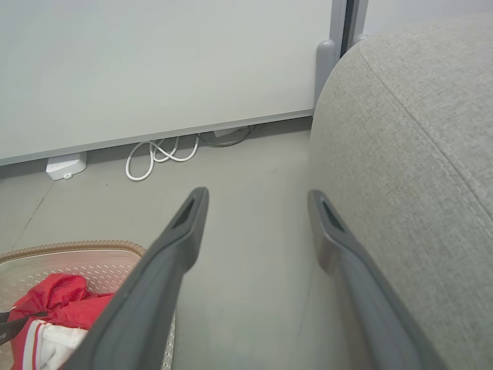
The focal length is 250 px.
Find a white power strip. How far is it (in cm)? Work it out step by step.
Pixel: (65, 166)
Edge pixels: (46, 170), (86, 163)
Apparent size = sqrt((86 - 46)^2 + (170 - 163)^2) = 41 px
Physical size: about 10.2 cm
Depth = focal length * physical size / apparent size = 250 * 10.2 / 41 = 62.2 cm
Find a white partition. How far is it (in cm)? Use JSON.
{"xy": [138, 67], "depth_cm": 51.1}
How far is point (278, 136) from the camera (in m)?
0.708
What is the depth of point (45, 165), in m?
0.721
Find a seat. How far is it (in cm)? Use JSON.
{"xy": [447, 154], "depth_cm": 14.2}
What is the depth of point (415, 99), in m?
0.178
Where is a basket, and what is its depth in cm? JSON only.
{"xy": [61, 249], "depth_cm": 33.9}
